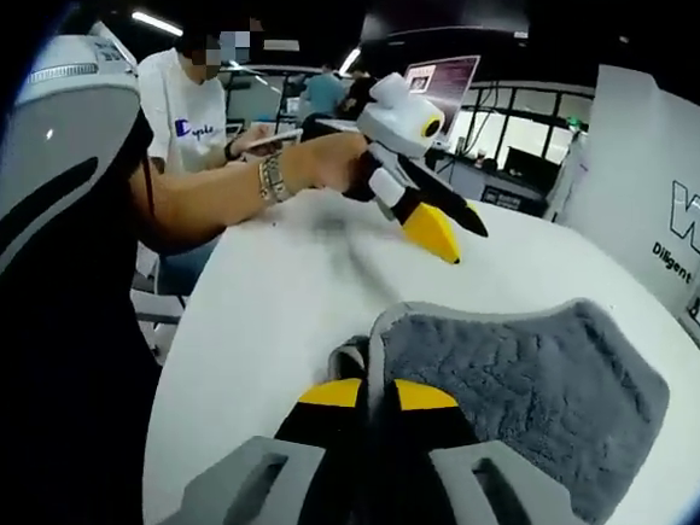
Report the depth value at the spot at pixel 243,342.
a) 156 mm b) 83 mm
a

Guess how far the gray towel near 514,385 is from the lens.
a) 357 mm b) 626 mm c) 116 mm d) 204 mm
c

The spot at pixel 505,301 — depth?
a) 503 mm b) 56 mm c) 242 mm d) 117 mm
c

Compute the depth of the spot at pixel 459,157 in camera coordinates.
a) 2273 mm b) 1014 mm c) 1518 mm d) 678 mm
a

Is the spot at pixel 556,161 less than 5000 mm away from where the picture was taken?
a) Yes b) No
a

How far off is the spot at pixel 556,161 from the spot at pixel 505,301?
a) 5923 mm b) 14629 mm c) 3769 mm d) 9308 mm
c

